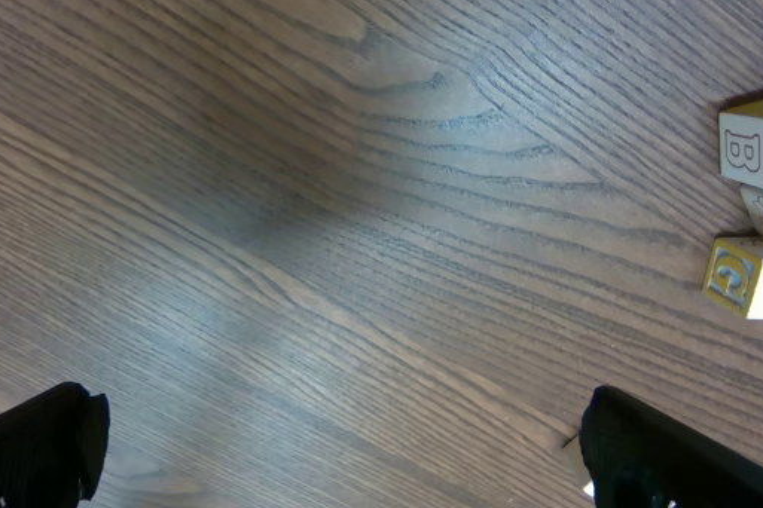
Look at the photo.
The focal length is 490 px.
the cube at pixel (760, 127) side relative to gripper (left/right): Right.
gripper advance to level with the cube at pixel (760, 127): 12.3 cm.
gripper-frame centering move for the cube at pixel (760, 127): Right: 17.5 cm / up: 2.9 cm.
